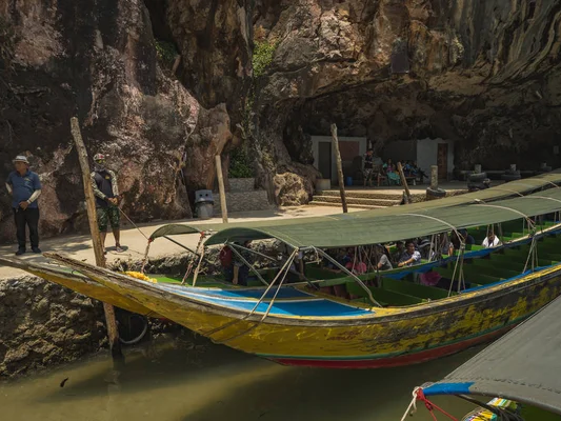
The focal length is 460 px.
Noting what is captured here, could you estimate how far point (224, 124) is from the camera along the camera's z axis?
1348cm

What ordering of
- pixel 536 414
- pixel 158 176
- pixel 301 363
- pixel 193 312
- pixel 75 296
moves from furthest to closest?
pixel 158 176 → pixel 75 296 → pixel 301 363 → pixel 193 312 → pixel 536 414

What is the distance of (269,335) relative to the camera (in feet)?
16.3

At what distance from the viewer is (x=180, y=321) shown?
16.0ft

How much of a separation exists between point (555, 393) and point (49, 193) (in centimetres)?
976

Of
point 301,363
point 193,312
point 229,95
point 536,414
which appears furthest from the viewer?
point 229,95

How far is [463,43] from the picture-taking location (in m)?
15.6

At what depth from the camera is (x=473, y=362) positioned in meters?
3.07

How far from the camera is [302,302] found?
612cm

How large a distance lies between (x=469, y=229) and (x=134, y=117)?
8643 mm

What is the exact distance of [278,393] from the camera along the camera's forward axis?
242 inches

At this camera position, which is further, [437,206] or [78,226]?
[78,226]

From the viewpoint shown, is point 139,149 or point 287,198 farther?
point 287,198

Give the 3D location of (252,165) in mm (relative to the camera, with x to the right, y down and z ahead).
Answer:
(-954, -1509, 15467)

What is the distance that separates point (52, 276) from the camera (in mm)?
5410

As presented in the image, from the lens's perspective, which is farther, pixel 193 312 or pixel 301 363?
pixel 301 363

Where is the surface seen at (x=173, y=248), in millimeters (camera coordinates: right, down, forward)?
(-2000, 717, 8598)

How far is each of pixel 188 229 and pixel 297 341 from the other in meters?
2.25

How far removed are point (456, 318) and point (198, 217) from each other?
26.2ft

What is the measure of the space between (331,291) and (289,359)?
73.9 inches

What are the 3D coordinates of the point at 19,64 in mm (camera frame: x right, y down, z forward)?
(-5397, -3016, 9635)

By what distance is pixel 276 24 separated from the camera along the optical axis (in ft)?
53.2

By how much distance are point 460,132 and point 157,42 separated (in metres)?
16.0
